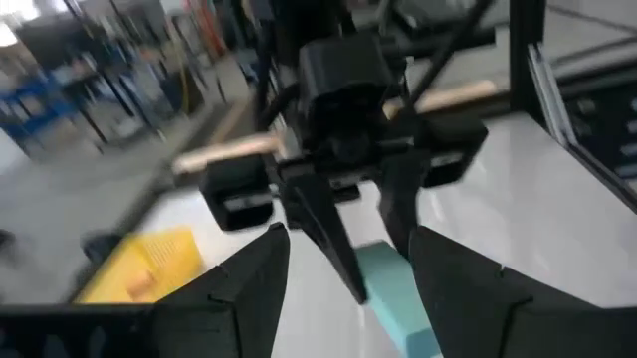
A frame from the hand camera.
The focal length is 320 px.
Vertical misalignment, gripper frame, to the teal block: how much and which way? Aligning the fingers with the teal block, as seen in the wrist camera, takes a vertical move of 56 millimeters down.
Is the gripper to the left of the teal block in the image? Yes.
